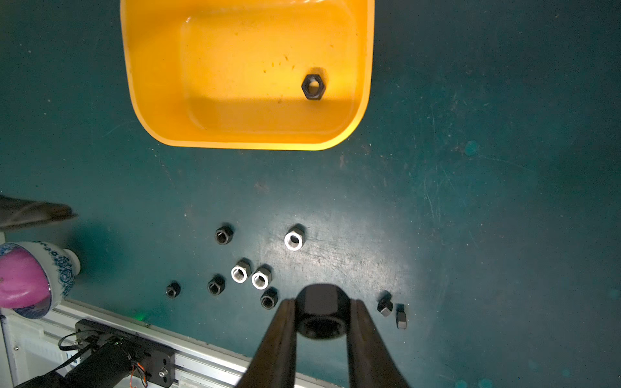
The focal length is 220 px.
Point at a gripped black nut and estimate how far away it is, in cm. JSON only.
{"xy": [322, 302], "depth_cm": 7.8}
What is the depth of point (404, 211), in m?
0.26
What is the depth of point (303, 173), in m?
0.28
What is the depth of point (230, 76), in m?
0.27
